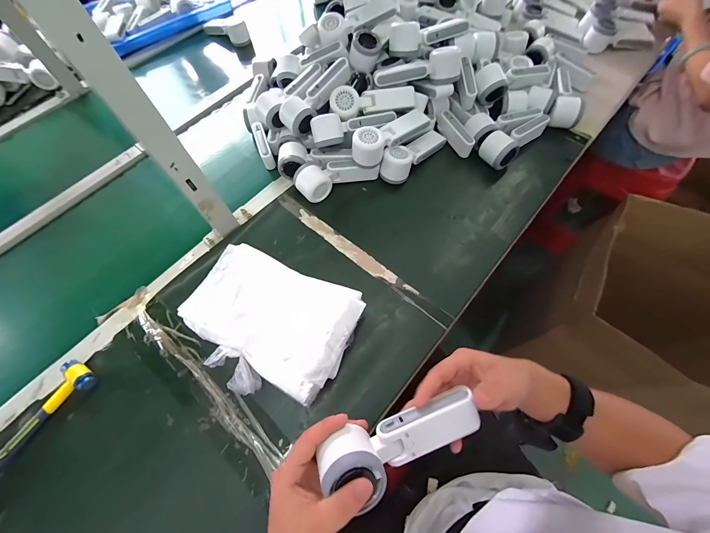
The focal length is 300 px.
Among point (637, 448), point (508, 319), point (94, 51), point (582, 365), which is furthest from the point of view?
point (508, 319)

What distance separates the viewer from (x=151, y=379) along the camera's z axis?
475 millimetres

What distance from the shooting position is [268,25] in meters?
1.436

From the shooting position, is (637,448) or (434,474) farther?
(434,474)

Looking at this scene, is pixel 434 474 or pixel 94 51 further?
pixel 434 474

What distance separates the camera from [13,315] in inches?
60.25

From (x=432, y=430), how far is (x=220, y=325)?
0.316m

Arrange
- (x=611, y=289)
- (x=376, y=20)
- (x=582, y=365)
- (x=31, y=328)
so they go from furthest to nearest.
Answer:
1. (x=31, y=328)
2. (x=611, y=289)
3. (x=582, y=365)
4. (x=376, y=20)

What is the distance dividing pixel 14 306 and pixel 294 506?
81.09 inches

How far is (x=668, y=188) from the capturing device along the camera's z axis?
2.953 ft

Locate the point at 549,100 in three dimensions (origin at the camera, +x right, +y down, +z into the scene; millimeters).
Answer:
(408, -348, 635)

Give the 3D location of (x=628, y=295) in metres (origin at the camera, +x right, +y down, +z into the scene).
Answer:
(0.895, 0.094, 0.990)

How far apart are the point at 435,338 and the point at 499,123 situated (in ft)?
1.542

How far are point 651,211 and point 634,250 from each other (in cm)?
16.5

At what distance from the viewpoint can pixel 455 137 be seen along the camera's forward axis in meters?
0.625

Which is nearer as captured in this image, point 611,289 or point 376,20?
point 376,20

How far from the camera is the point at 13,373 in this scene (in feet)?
5.352

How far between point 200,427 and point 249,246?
275 mm

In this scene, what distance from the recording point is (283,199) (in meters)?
0.600

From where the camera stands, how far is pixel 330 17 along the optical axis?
0.612 metres

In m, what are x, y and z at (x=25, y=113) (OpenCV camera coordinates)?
(-0.848, -0.393, 0.779)

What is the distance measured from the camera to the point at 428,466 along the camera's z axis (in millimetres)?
526

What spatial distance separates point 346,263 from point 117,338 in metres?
0.398
